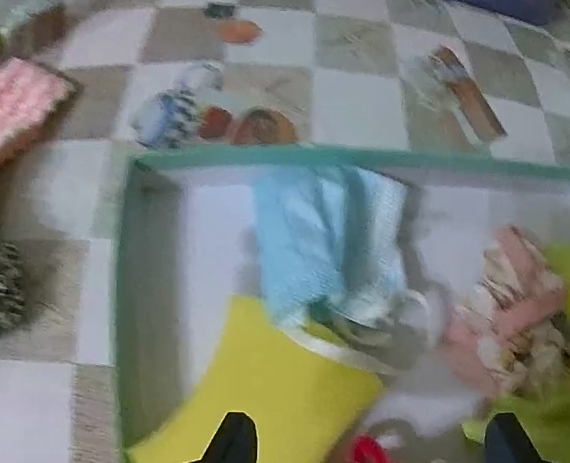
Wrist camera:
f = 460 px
Subtracting the depth of the point at x=308, y=396 from that of the point at x=252, y=205 gives 7.3 cm.
From the lens, the point at x=414, y=215 is about 25.6 cm away.
The camera depth at the point at x=30, y=250 is 22.7 cm.
Given the point at x=542, y=435 and the point at x=254, y=88, the farther one from the lens is the point at x=254, y=88.
In this image, the depth of the point at x=493, y=360 is roughly 19.9 cm.
